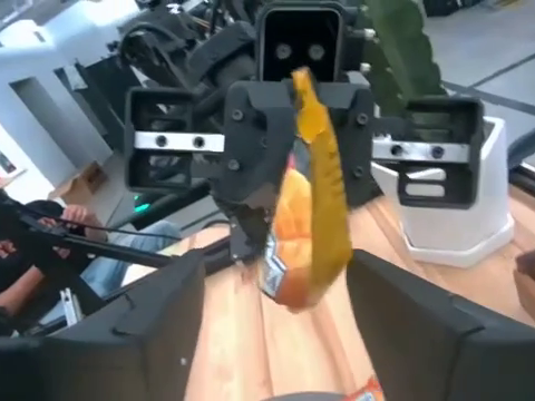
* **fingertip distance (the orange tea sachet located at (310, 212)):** 2.6 centimeters.
